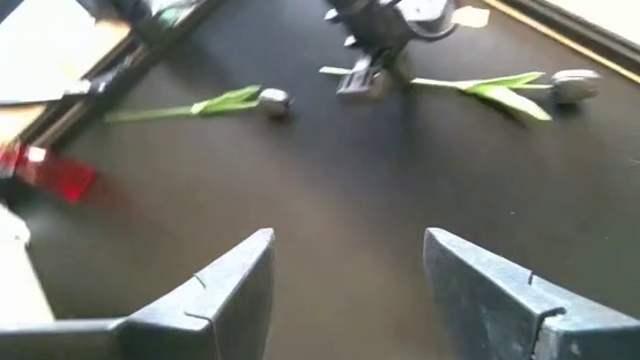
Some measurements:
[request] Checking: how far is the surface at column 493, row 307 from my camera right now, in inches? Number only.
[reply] 2.8
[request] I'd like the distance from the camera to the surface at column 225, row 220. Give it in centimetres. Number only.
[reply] 50.4
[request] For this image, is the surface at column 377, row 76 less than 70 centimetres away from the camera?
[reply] yes
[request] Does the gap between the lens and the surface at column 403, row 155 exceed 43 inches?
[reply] no
